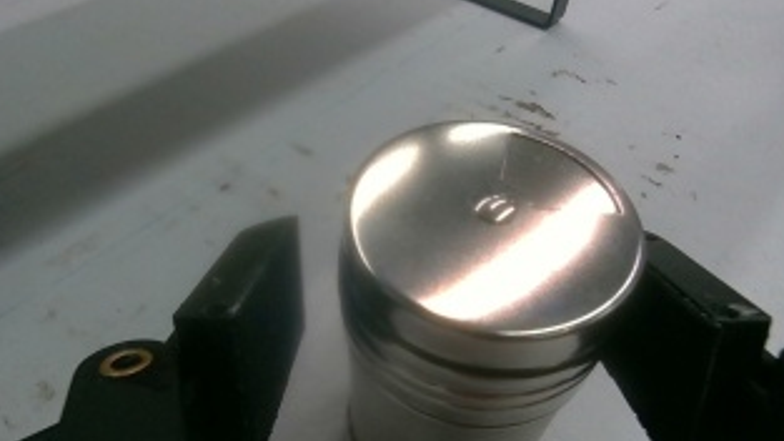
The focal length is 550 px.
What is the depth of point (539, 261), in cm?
6.7
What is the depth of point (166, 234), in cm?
17.2
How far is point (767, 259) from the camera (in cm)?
17.4
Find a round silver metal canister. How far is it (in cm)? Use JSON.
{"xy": [492, 259], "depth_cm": 6.7}
